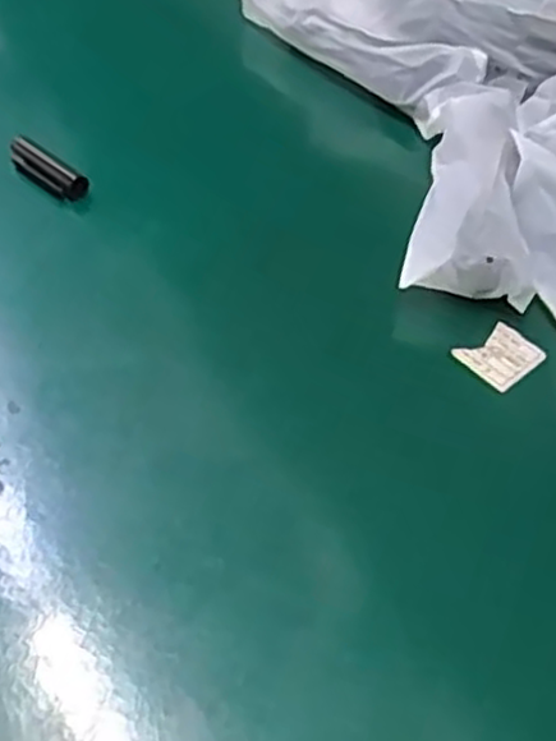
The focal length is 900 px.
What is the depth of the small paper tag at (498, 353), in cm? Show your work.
Opposite edges: (452, 348), (507, 391)
Real span ≈ 2.6 cm
Apparent span = sqrt((507 - 452)^2 + (391 - 348)^2) = 70 px
Depth = focal length * real span / apparent span = 900 * 2.6 / 70 = 33.4 cm
